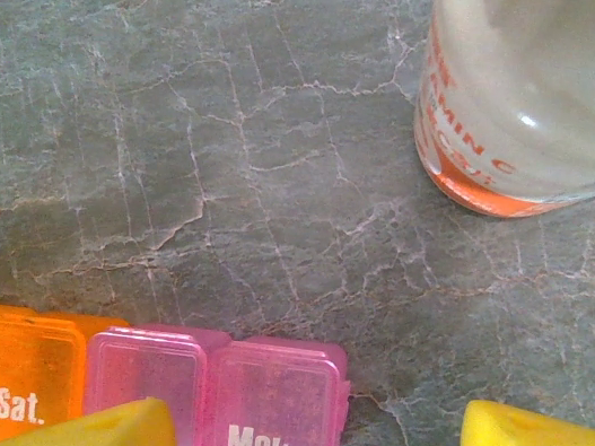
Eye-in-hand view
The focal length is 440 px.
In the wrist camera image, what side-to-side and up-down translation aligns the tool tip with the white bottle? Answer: Right: 2.2 cm / up: 6.7 cm.
